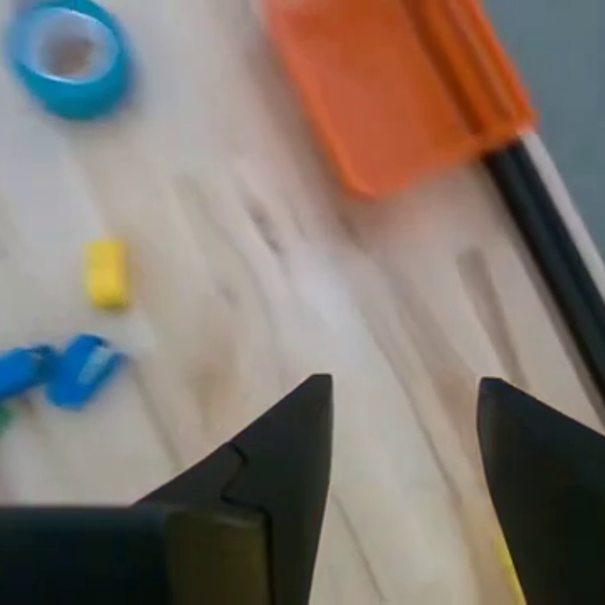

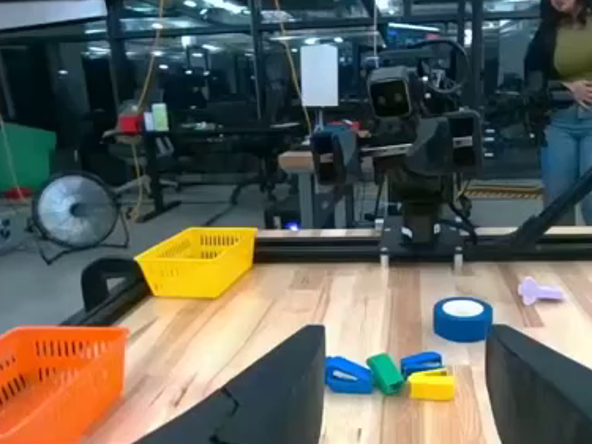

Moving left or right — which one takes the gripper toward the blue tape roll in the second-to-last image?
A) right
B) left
B)
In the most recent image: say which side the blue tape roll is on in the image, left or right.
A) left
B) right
B)
